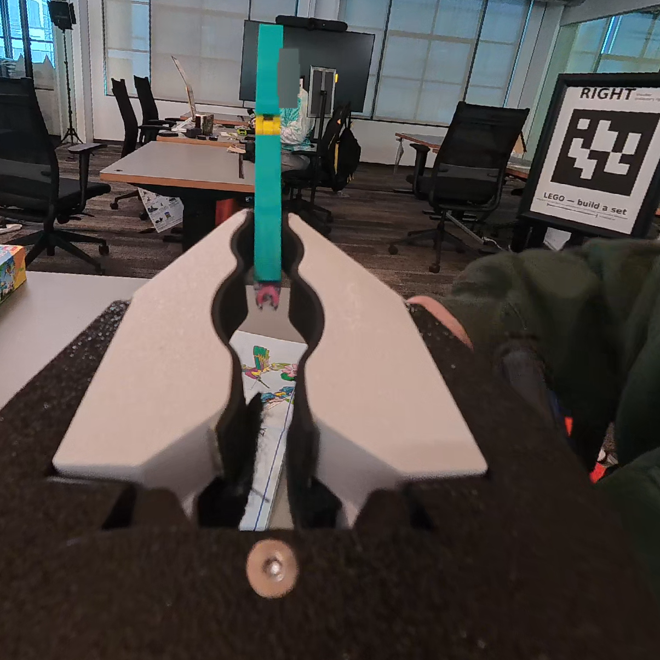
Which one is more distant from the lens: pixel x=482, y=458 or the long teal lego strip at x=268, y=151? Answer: the long teal lego strip at x=268, y=151
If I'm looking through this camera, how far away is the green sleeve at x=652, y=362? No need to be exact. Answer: ~0.36 m
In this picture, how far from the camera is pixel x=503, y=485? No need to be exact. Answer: ~0.07 m
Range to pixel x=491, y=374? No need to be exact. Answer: ~0.09 m
